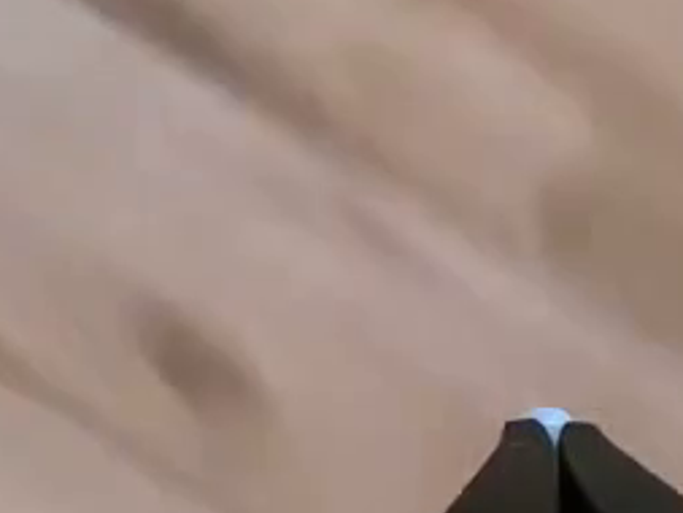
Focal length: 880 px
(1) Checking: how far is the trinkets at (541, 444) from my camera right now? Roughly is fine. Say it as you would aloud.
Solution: ninety-four millimetres
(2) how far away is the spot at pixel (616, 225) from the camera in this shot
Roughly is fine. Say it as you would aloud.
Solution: two hundred five millimetres
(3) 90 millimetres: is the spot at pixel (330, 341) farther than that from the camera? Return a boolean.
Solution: true
